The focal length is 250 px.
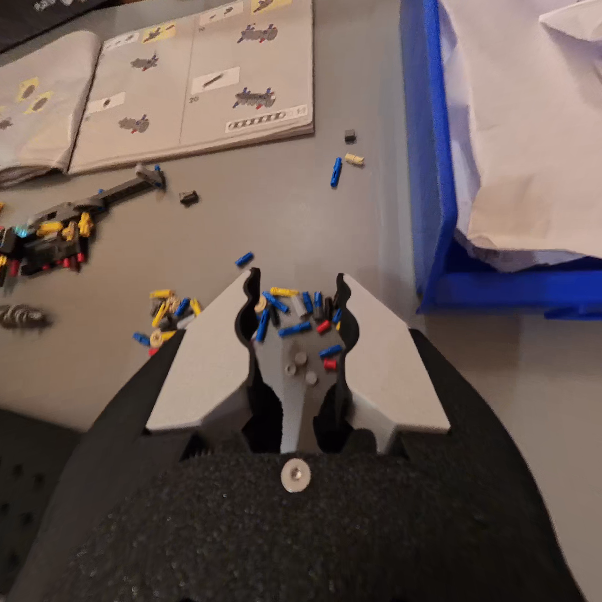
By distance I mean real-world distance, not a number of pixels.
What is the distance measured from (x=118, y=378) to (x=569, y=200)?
0.983 ft

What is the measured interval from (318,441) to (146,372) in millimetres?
124

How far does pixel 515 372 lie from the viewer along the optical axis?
0.149 metres

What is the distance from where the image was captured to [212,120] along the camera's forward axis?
24.4cm

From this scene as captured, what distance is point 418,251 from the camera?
0.155 meters

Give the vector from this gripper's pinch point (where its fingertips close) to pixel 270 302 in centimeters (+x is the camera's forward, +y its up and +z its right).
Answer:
(3.8, -1.6, -2.2)

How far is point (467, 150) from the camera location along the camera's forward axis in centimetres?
11.8

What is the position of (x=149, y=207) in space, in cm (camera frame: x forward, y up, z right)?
(24.0, 8.9, -14.4)

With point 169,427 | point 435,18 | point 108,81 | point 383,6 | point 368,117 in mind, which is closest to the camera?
point 169,427

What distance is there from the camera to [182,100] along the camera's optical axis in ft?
0.852

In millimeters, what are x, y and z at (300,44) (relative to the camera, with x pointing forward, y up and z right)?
(244, 248, 0)

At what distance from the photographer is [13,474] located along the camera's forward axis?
7.02 inches

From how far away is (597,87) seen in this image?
0.140 meters

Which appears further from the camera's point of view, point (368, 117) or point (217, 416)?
point (368, 117)

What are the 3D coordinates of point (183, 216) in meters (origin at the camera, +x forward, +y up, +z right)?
(0.229, 0.076, -0.107)

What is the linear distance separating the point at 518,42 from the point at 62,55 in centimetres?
47.5

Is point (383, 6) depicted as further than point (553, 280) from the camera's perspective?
Yes

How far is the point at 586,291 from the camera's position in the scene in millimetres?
108

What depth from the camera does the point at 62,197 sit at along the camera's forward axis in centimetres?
26.9

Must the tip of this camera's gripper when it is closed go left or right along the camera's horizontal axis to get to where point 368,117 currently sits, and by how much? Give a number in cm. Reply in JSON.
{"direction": "right", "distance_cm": 5.8}

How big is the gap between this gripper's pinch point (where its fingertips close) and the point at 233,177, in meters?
0.137

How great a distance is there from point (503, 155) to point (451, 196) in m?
0.061

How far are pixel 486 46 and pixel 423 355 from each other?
0.166m

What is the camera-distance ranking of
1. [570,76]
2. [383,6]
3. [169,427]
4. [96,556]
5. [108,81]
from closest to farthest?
[96,556], [169,427], [570,76], [383,6], [108,81]

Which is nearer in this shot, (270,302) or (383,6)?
(270,302)

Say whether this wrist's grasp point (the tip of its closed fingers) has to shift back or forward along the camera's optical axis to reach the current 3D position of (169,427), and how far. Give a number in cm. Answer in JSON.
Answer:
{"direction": "back", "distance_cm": 9.0}

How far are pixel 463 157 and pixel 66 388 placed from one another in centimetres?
32.0
